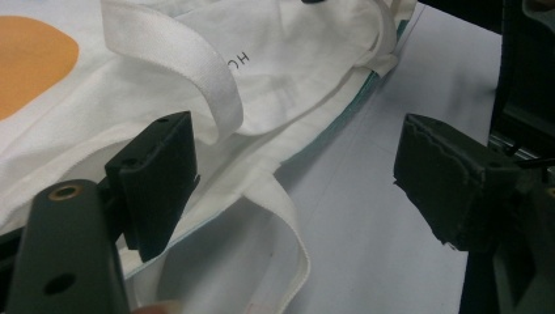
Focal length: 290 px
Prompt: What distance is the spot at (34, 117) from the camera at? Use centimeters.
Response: Maybe 18.6 cm.

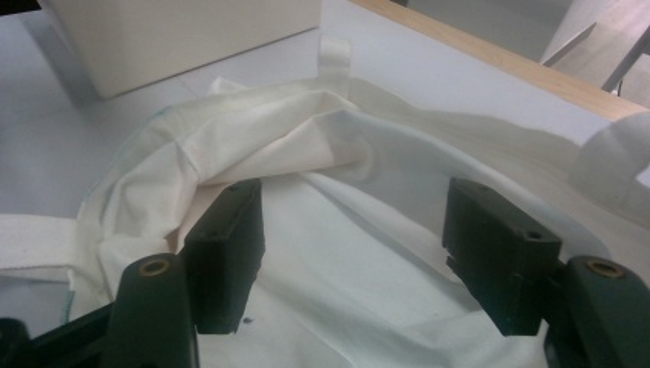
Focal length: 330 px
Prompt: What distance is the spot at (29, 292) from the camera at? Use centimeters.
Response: Maybe 19.8 cm.

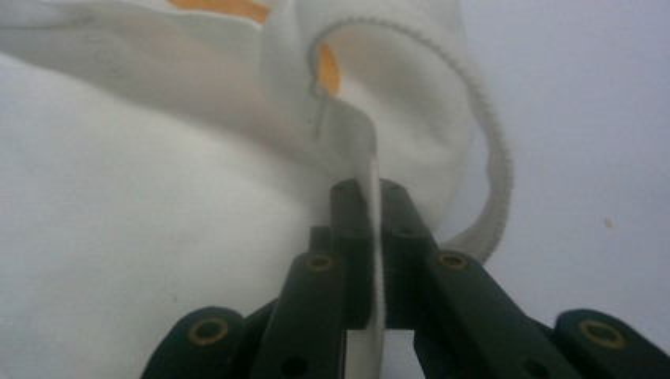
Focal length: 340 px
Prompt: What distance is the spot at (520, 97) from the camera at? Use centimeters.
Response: Maybe 16.7 cm.

